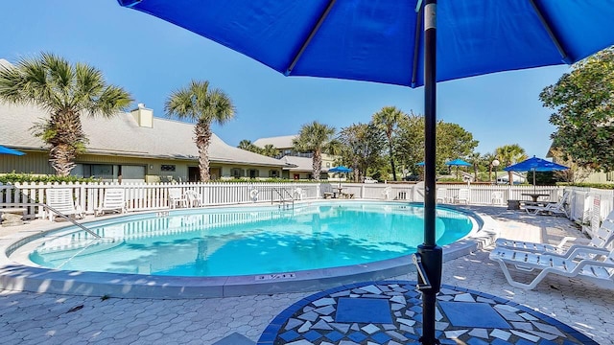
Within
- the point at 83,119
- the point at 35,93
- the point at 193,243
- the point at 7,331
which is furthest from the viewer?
the point at 83,119

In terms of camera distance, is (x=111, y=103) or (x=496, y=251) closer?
(x=496, y=251)

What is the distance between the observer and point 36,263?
5434mm

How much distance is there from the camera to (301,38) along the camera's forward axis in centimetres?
277

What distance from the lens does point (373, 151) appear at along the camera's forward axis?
28.9m

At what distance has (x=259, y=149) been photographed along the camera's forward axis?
47562mm

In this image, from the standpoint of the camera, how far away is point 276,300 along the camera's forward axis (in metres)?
3.54

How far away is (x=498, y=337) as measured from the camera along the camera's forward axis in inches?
101

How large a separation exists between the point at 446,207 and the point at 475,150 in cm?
3419

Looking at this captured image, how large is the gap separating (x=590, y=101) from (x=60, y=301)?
43.7 feet

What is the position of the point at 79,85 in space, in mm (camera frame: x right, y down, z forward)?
(-8765, -3340, 11094)

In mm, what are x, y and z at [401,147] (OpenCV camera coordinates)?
(9529, -2564, 29078)

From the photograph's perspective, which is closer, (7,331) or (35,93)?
(7,331)

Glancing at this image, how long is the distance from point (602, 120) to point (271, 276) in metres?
10.9

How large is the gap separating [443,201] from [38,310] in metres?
17.9

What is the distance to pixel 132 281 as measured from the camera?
12.2ft

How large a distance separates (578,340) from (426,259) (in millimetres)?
2004

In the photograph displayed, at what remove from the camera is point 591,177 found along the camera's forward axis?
21.7 meters

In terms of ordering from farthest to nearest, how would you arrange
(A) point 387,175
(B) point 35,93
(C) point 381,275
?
1. (A) point 387,175
2. (B) point 35,93
3. (C) point 381,275

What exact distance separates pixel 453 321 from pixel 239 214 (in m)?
11.1

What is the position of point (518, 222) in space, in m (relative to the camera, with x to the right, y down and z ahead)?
(7.25, 1.73, 9.88)

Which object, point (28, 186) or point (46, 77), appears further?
point (46, 77)

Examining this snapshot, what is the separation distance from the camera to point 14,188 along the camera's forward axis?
8625 mm
